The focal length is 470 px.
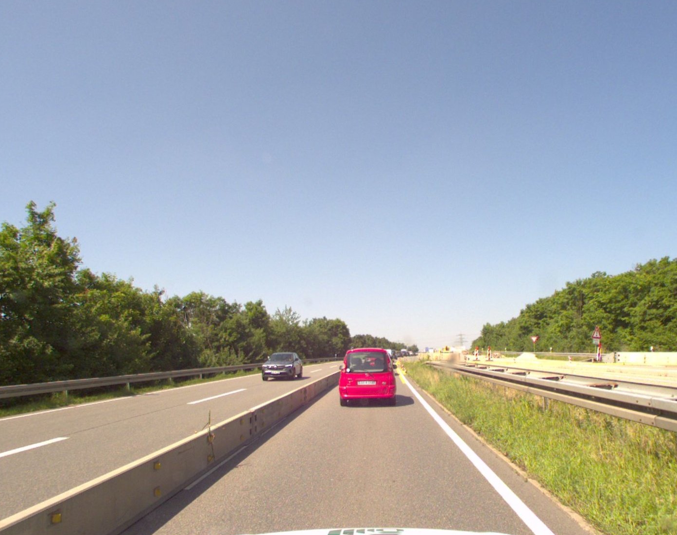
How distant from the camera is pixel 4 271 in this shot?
55.7 feet

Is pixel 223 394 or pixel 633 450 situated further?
pixel 223 394

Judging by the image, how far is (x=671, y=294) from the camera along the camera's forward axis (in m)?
43.6

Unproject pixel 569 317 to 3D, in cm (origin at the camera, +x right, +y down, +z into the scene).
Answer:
(3193, 681, 6332)

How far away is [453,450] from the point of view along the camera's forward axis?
22.3 ft

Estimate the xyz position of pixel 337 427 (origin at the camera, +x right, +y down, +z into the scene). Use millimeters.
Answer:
(-19, 3200, 9144)

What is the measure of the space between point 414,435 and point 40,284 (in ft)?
49.0

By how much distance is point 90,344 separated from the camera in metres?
20.0

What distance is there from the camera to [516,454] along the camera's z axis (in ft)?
19.0

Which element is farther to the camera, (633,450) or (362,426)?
(362,426)

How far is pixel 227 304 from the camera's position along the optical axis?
4660 cm

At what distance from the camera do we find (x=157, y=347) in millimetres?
30701

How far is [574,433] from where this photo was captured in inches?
244

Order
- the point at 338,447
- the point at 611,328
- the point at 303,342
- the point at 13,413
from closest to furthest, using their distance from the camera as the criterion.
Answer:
the point at 338,447
the point at 13,413
the point at 611,328
the point at 303,342

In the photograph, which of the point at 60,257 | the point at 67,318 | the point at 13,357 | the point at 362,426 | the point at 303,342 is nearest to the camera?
the point at 362,426

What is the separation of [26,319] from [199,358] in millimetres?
18363

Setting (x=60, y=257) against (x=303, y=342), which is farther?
(x=303, y=342)

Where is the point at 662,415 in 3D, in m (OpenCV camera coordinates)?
(3.21, 1.44, 4.35)

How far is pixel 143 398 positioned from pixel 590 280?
211 ft

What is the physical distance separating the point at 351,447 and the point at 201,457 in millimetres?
2465

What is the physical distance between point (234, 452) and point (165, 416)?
5.40 metres

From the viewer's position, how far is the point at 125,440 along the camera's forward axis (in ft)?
27.1

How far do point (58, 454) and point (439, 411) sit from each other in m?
8.08
